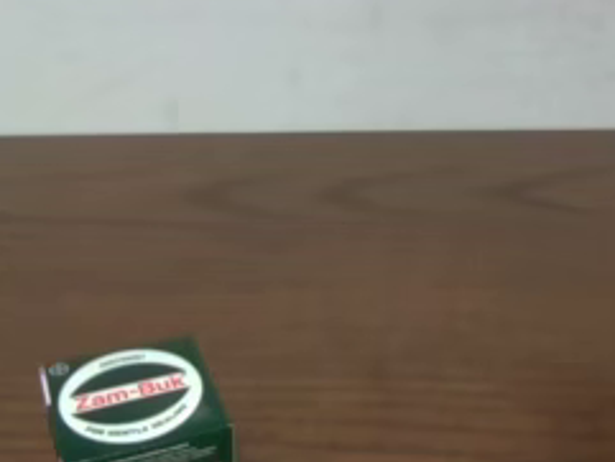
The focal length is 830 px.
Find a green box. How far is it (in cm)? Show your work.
Position in the image: (141, 424)
Edge pixels: (55, 440), (219, 400)
Size in pixels = sqrt((219 - 55)^2 + (440 - 400)^2) = 169 px
True size ≈ 6.2 cm
Depth = focal length * true size / size in pixels = 830 * 6.2 / 169 = 30.4 cm
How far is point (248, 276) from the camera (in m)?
0.45
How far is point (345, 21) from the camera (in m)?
0.58
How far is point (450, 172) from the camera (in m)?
0.57
